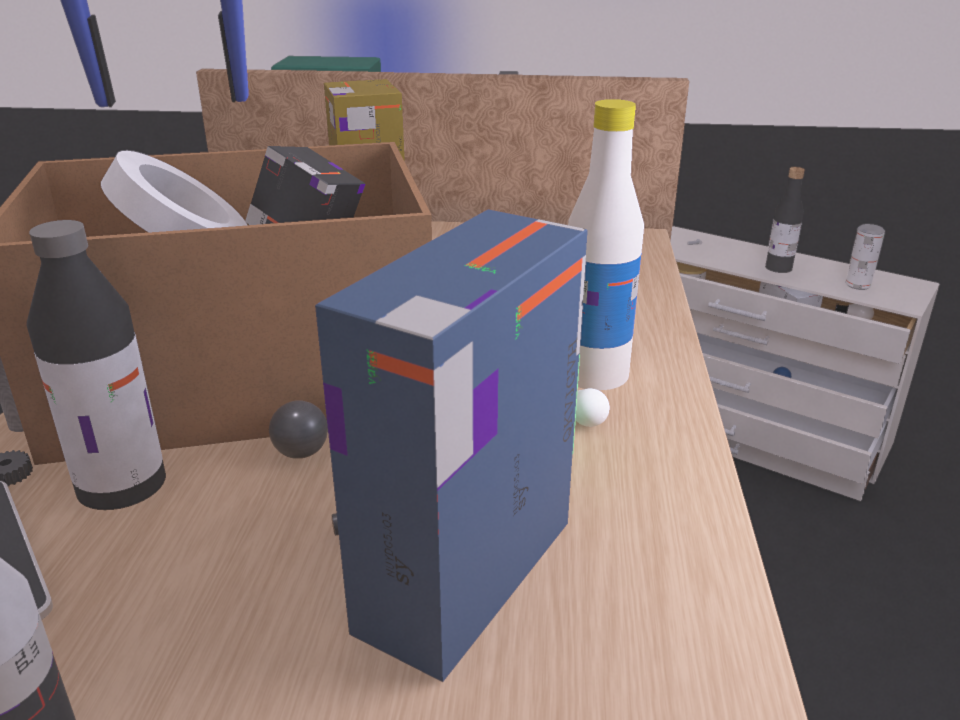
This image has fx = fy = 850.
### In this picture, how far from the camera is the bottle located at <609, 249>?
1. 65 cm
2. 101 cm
1

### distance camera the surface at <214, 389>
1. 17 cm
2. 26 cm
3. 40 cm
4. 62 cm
4

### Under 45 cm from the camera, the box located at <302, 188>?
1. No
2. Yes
1

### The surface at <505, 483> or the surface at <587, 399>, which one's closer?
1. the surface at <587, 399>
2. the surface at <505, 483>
2

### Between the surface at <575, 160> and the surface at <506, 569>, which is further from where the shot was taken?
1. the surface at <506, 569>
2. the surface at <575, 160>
2

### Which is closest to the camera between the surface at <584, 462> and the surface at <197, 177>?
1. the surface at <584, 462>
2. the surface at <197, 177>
1

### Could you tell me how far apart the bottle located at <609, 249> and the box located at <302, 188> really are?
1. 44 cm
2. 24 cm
2

